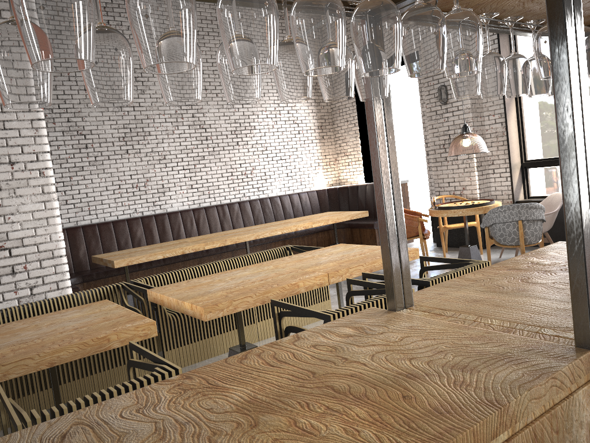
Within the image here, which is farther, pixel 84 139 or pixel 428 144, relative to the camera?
pixel 428 144

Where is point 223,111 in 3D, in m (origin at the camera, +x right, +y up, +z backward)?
(-1.30, 1.81, -9.32)

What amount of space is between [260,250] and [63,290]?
4436mm

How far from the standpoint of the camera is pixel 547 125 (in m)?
7.49

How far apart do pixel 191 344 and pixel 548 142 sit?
5.99 meters

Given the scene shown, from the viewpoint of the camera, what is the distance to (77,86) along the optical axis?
7.85 metres

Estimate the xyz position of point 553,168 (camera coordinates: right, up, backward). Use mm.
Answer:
(3801, 629, -7498)

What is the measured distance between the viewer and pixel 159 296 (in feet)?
12.3

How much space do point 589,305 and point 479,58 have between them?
591 mm

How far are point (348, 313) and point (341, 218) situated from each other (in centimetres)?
523

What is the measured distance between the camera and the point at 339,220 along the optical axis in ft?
26.2

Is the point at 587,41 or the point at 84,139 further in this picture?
the point at 84,139

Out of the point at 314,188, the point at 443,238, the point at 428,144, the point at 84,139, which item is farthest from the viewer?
the point at 314,188

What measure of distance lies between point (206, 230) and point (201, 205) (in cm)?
71

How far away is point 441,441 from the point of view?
0.84 meters

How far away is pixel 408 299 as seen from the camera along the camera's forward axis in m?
1.62

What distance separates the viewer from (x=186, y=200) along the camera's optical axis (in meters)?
8.87

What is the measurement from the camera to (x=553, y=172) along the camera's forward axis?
7.51 meters

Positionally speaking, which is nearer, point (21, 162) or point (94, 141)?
point (21, 162)

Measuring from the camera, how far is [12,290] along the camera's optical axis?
13.7 ft

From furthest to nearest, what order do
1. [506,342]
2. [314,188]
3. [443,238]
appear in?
[314,188], [443,238], [506,342]

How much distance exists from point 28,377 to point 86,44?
3670mm

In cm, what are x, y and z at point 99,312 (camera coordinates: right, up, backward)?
(-128, -67, -335)
